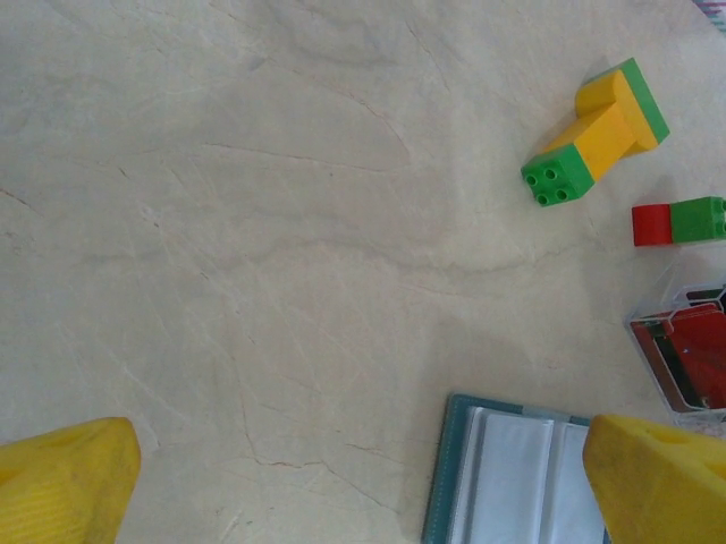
how far left or right do the fingers have to go to be in line with the yellow-and-green block
Use centimeters.
right by 16.0
What about the red card, within 80 centimetres of the jaw tips? Write 1 for yes and 0 for no.
1
Measure how far the yellow-and-green block sits above or below the gripper's centerline in the wrist view. Use centimeters.
up by 2.9
